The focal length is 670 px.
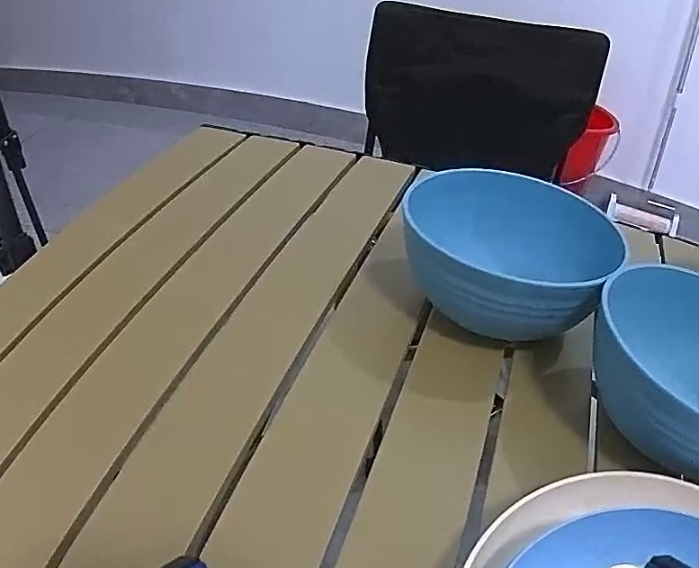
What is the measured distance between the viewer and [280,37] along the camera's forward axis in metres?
1.870

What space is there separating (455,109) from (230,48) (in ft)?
3.960

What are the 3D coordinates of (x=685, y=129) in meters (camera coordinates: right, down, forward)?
(0.855, -0.436, 1.574)

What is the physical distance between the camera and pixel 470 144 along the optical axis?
0.986m

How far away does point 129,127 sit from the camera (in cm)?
199.8

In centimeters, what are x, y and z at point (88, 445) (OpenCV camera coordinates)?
(-14.0, 8.0, 33.1)

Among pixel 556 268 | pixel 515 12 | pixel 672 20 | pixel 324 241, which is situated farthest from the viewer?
pixel 515 12

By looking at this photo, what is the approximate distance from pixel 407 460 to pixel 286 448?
0.063 meters

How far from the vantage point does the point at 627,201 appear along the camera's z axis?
172.3 cm

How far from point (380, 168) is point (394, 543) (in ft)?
1.344

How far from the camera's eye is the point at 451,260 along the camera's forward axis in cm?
37.4

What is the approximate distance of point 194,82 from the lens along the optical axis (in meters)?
2.051

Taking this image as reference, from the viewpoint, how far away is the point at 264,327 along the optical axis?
16.64 inches

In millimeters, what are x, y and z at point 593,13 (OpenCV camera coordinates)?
(585, -704, 1527)

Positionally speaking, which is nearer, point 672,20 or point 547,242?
point 547,242

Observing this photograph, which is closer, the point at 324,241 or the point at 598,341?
the point at 598,341

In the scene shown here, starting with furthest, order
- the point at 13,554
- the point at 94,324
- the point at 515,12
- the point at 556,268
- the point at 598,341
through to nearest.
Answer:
the point at 515,12, the point at 556,268, the point at 94,324, the point at 598,341, the point at 13,554

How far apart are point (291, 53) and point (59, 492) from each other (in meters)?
1.768

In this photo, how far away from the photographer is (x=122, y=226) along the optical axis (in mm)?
515

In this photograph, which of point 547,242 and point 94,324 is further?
point 547,242

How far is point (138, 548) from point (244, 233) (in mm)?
284

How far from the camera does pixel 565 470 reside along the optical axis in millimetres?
341

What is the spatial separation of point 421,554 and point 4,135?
2.510 ft
